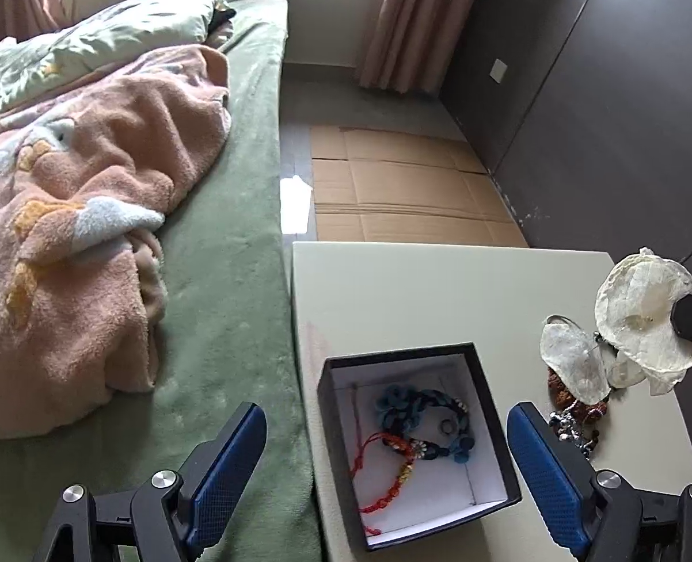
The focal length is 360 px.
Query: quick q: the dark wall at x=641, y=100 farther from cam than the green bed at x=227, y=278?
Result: Yes.
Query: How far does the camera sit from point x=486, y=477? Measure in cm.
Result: 19.9 cm or so.
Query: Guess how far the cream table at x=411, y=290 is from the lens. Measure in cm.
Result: That's 31.7 cm.
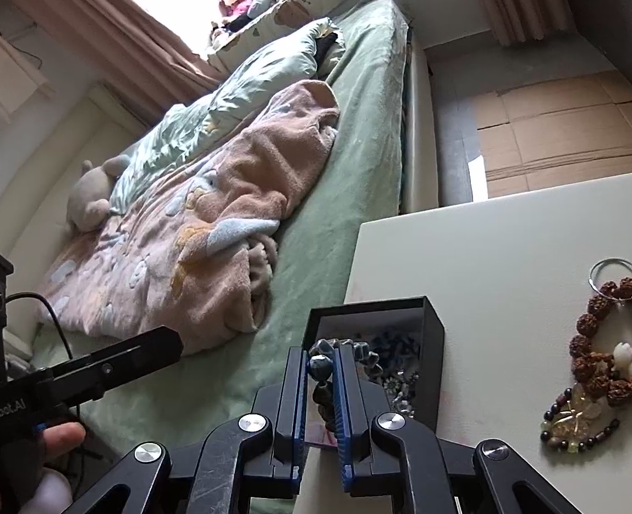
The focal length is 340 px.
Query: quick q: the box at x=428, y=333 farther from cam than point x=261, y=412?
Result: Yes.
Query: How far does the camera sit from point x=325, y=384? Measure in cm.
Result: 11.3 cm or so.
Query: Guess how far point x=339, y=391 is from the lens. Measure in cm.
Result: That's 9.0 cm.
